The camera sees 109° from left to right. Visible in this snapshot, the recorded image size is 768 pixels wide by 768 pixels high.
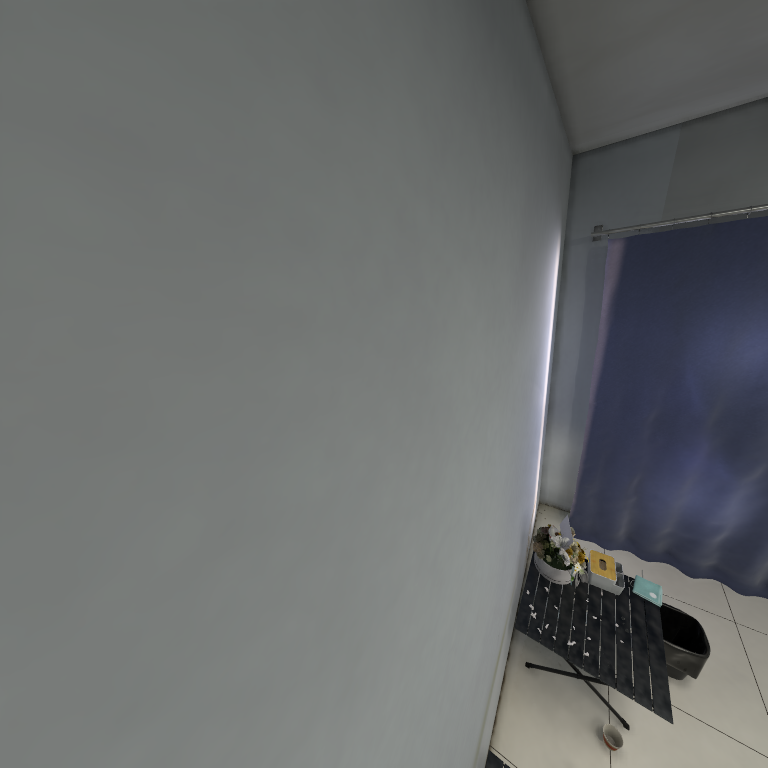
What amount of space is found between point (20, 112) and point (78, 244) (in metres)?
0.035

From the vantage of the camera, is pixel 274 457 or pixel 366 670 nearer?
pixel 274 457

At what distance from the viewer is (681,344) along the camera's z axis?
57.86 inches

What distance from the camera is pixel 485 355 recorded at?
0.520 meters

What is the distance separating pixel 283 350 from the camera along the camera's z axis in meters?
0.162

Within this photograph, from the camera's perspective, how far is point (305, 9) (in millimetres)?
150

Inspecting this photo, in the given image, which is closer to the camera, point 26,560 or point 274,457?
point 26,560

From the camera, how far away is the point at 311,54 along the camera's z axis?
156mm

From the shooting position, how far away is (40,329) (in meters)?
0.089

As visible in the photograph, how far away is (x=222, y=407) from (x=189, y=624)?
10.9cm

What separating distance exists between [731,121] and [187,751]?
2349mm

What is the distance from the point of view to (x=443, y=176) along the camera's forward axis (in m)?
0.302

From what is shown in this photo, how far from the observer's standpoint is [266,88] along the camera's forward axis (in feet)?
0.452

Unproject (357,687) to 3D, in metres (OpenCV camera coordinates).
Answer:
(-0.026, 0.303, 0.273)

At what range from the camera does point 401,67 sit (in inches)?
8.77

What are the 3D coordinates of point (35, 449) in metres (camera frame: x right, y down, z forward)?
(-0.115, 0.022, 0.090)

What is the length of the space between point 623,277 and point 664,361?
0.527m

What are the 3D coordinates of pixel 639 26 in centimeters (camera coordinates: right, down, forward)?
(55.3, -77.4, 59.3)

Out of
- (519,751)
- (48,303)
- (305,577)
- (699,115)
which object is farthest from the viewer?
(519,751)

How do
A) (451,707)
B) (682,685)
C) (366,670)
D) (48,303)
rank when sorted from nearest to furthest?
(48,303) < (366,670) < (451,707) < (682,685)

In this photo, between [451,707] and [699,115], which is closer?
[451,707]

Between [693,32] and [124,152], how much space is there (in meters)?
1.233

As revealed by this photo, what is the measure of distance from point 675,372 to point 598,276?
684mm
